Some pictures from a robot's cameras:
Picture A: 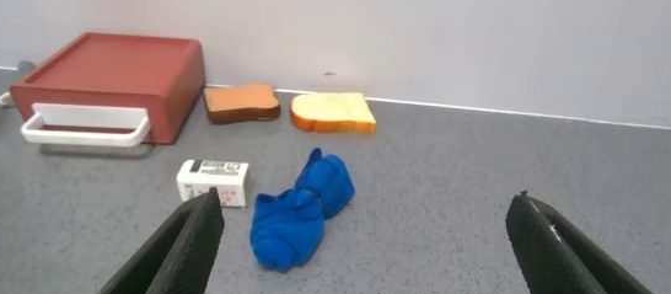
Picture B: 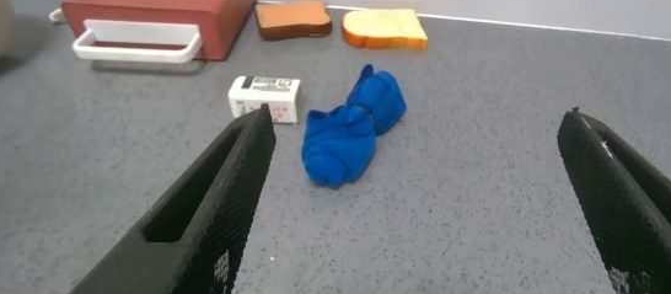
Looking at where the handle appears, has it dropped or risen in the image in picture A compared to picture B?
Dropped.

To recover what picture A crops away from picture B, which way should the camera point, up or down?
Down.

